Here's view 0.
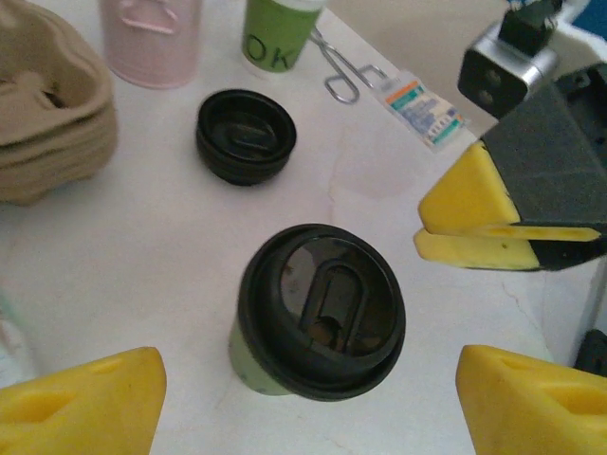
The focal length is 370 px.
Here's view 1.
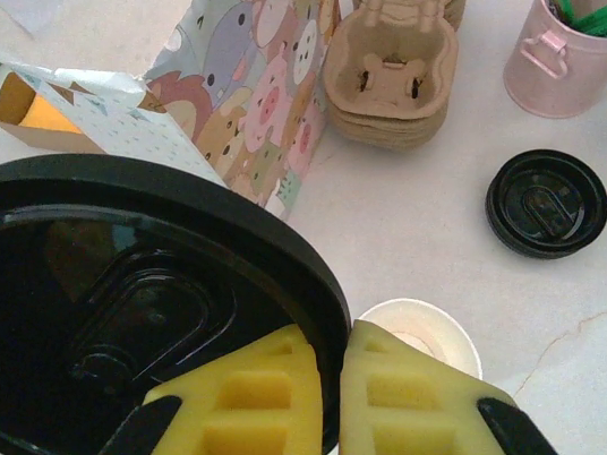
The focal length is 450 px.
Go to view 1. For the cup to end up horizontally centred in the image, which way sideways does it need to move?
left
